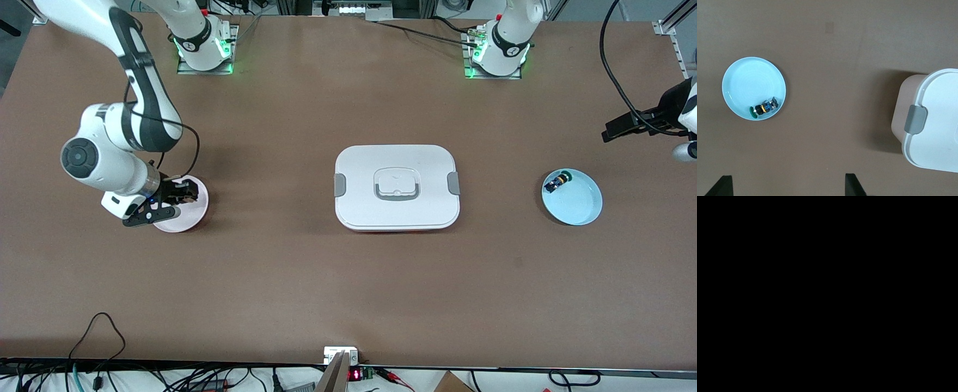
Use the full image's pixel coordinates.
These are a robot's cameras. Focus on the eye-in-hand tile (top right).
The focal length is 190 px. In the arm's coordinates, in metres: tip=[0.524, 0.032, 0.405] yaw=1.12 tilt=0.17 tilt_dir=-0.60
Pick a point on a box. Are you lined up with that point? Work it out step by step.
Box: at (938, 128)
Where the gripper would land: (802, 90)
Error right in the image ≈ 0.312 m
Error up in the image ≈ -0.062 m
Image right, in the arm's axes = (cos(yaw), sin(yaw)) = (cos(1.12), sin(1.12)) = (0.436, 0.900)
Image up, in the arm's axes = (-sin(yaw), cos(yaw)) = (-0.900, 0.436)
Move = error right × image right + error up × image up = 0.312 × (0.436, 0.900) + (-0.062) × (-0.900, 0.436) = (0.192, 0.254) m
Target = tip + move = (0.524, 0.032) + (0.192, 0.254) = (0.716, 0.286) m
Length of the move = √(0.192² + 0.254²) = 0.318 m
Lined up (within 0.02 m)? 0.318 ≥ 0.02, so no
